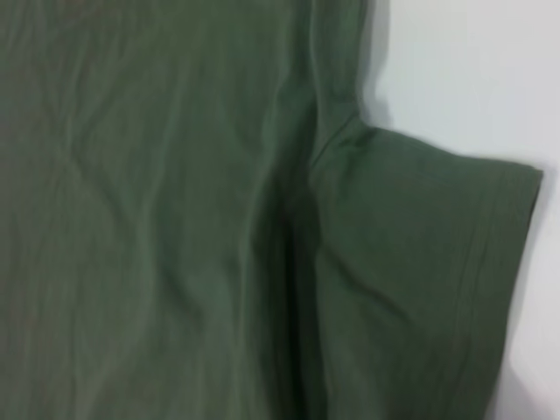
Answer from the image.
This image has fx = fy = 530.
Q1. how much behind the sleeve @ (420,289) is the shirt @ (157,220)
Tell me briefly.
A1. Along the optical axis, the shirt @ (157,220) is offset behind the sleeve @ (420,289) by 10.1 centimetres.

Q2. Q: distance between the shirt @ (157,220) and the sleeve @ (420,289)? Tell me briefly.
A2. The segment joining the shirt @ (157,220) and the sleeve @ (420,289) has a length of 17.4 centimetres.

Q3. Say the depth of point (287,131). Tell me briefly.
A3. Point (287,131) lies at roughly 29.1 centimetres from the camera.

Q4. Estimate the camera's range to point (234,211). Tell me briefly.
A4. Point (234,211) appears at a camera distance of 29.9 centimetres.

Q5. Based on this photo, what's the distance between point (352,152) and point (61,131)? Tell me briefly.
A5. The distance from point (352,152) to point (61,131) is 26.6 centimetres.

